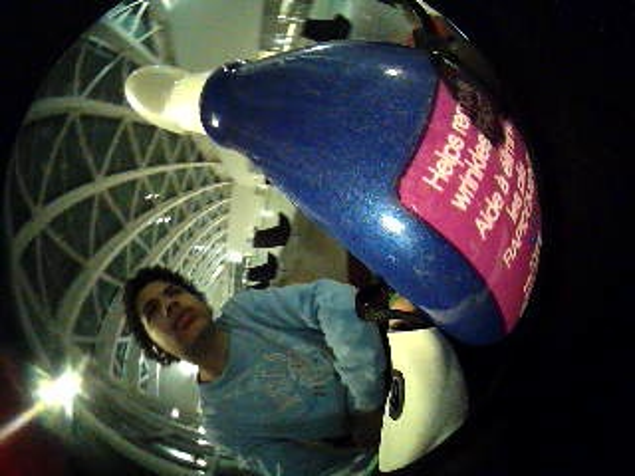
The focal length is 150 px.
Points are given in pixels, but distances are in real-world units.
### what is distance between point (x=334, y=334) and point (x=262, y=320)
approximately 18.2 centimetres

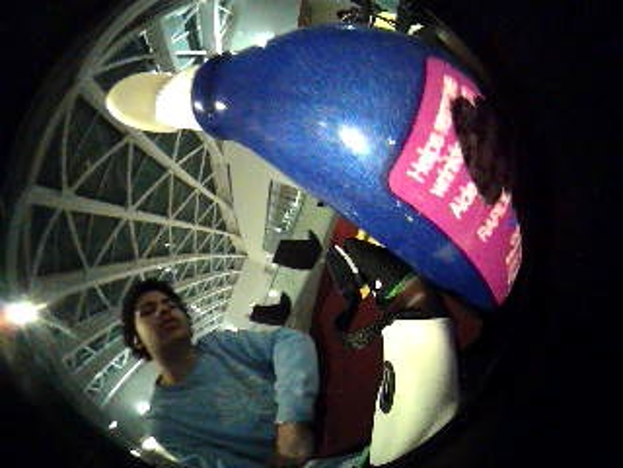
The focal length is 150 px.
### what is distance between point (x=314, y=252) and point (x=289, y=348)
approximately 165.8 centimetres

